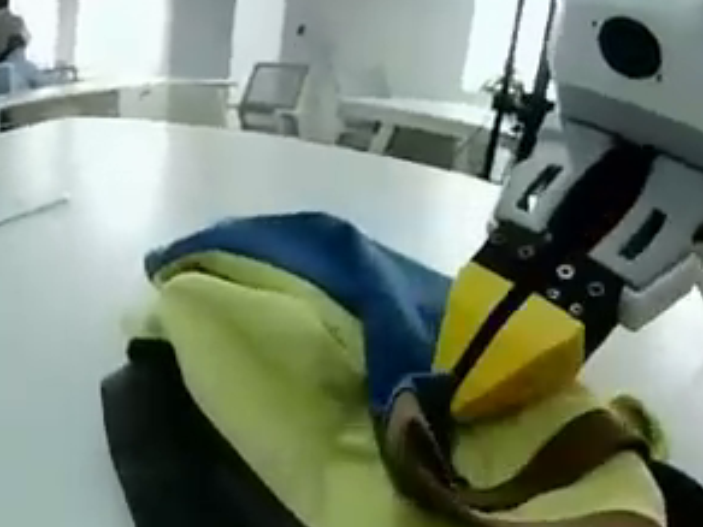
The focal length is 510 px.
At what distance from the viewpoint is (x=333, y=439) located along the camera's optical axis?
0.480 ft

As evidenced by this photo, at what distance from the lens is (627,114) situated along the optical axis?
6.43 inches

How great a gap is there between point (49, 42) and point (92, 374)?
22.577 ft

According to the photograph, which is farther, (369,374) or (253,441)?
(369,374)

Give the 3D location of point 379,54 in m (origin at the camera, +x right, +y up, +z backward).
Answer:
(0.302, 2.171, -4.941)

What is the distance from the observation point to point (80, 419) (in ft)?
0.533

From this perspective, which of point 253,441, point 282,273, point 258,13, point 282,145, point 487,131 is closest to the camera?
point 253,441

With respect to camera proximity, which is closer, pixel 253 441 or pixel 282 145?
pixel 253 441

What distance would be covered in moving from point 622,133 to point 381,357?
12.8 centimetres

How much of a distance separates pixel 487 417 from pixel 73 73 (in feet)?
15.697

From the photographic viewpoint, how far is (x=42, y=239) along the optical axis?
0.321 m

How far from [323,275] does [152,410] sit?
76 millimetres

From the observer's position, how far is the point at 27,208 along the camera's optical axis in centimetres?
38.6

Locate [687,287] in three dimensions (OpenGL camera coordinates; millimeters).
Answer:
(116, -1, -149)

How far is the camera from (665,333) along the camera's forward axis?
32.1cm

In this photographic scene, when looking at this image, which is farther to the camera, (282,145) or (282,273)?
(282,145)

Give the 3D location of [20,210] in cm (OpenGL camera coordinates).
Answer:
(-28.3, 6.2, -37.8)

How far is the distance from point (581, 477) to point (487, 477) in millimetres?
28

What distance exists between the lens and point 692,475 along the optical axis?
0.179 meters

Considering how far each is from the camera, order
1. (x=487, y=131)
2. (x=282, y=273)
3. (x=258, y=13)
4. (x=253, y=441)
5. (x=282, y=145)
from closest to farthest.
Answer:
(x=253, y=441) → (x=282, y=273) → (x=282, y=145) → (x=487, y=131) → (x=258, y=13)

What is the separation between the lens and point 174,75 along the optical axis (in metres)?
4.258

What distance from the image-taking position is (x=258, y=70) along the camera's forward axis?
3.445 metres

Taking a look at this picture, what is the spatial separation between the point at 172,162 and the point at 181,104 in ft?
9.808
